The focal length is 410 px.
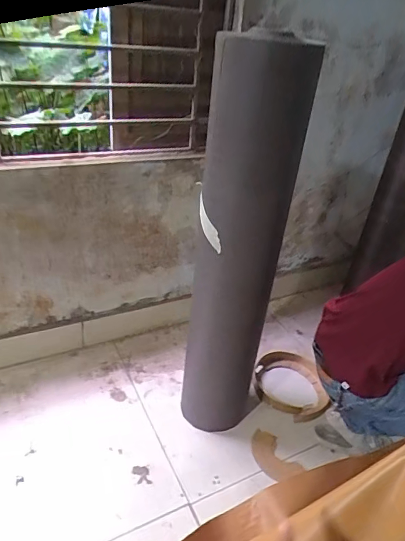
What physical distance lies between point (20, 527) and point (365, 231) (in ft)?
7.01

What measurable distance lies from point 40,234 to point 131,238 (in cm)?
35.9

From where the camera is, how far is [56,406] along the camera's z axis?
1.55m

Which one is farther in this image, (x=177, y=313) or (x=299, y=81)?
(x=177, y=313)

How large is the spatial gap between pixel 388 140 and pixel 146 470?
6.366ft

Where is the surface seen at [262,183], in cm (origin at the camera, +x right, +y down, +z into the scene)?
(16.0, -23.3, 109.9)

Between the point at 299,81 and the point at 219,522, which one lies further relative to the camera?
the point at 219,522

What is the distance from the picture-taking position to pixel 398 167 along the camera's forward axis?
201.5cm

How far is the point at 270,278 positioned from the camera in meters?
1.39

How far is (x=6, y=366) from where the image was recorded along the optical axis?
5.419 ft

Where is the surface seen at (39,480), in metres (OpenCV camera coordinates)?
(-0.521, 0.668, 1.310)

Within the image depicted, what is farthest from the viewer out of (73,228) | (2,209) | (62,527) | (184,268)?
(184,268)

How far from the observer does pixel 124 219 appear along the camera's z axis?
164.7cm

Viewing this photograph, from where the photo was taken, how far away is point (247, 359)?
1.54 m

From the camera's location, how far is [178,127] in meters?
1.66

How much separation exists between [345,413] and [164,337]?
0.90 m

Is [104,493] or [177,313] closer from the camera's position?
[104,493]

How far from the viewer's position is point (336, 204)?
2.25 metres

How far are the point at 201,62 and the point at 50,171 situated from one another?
697 mm

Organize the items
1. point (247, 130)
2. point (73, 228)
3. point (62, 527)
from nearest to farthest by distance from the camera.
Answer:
1. point (247, 130)
2. point (62, 527)
3. point (73, 228)

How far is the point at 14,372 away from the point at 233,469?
0.93m

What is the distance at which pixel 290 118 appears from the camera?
1002 mm

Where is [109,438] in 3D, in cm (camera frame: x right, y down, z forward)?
(-32.9, 59.2, 144.8)
